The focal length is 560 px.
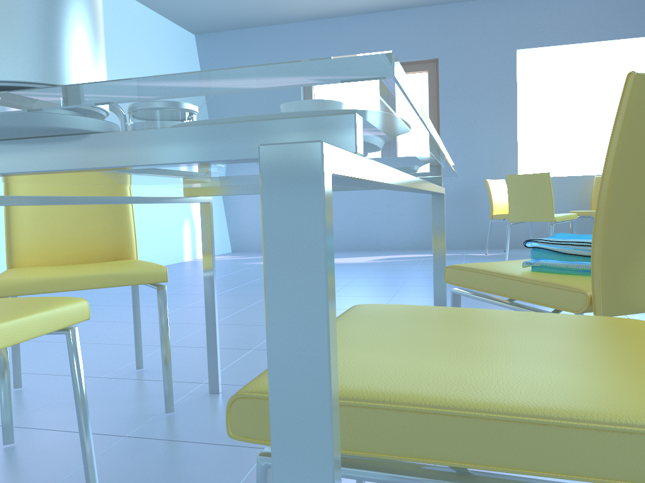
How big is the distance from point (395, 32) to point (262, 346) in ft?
15.2

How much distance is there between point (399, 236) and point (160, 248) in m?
2.45

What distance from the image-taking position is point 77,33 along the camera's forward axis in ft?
1.28

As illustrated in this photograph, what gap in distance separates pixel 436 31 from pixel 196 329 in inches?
176

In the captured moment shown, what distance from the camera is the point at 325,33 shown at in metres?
5.99

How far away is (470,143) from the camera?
18.7 feet

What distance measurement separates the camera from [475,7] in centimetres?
558

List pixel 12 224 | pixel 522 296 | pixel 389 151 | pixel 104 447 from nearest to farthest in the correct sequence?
pixel 389 151
pixel 522 296
pixel 104 447
pixel 12 224

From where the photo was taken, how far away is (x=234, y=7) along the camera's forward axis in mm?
5538

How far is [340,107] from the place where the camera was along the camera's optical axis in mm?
314

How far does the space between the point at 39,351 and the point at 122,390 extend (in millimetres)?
690

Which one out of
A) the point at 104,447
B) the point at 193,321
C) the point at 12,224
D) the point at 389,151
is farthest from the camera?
the point at 193,321

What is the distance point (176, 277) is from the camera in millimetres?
4255

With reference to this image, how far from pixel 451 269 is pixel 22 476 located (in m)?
0.98

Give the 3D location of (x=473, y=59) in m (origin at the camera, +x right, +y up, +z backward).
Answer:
(1.52, 1.84, -5.62)

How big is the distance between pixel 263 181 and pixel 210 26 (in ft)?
20.9

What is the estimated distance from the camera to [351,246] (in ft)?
20.0

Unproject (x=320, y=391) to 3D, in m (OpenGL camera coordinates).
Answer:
(0.00, -0.07, -0.27)

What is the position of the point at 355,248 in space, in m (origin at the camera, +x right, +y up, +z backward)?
(0.36, -0.07, -6.08)

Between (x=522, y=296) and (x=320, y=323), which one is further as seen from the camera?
(x=522, y=296)

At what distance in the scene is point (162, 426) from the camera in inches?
53.1

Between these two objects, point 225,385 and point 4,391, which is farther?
point 225,385

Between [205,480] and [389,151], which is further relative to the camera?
[205,480]
